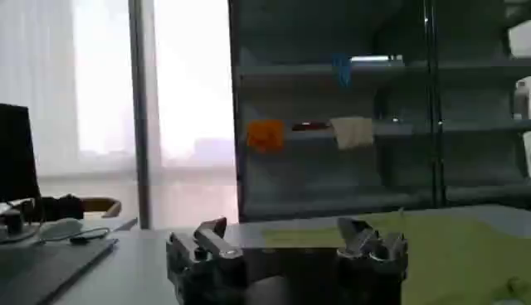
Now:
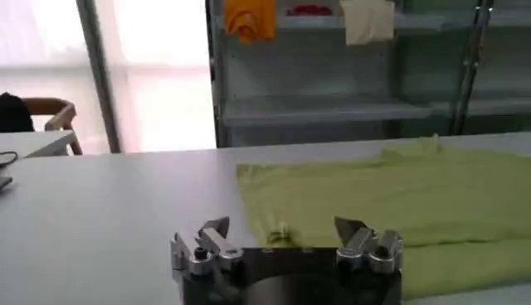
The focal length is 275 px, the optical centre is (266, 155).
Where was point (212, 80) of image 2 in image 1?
[238, 181]
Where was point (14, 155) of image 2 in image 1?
[106, 230]
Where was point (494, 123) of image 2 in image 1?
hidden
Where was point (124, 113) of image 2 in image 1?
[157, 209]
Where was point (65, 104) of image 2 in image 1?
[114, 202]
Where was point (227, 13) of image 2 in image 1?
[248, 132]
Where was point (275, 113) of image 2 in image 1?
[286, 203]
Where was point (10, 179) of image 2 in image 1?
[116, 240]
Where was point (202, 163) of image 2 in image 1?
[236, 231]
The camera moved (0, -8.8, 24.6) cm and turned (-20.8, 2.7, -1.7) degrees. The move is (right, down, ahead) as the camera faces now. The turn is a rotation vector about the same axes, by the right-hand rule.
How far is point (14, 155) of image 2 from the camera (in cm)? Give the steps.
In image 1: (106, 230)
Lens distortion: small
With the camera's turn undone = (106, 230) rotated by (20.8, -2.7, 1.7) degrees = (92, 124)
Shift in x = 92 - 14 = 78 px
Pixels from centre = 92 - 266 = -174 px
Depth = (focal length * move right - pixels from centre * move ahead) / shift = (275 * 0 - (-174) * 24.6) / 78 = (0 - (-4280.4)) / 78 = 4280.4 / 78 = 54.9 cm
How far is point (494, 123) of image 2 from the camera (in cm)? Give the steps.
In image 1: hidden, so can't triangulate
Estimated depth: about 161.4 cm
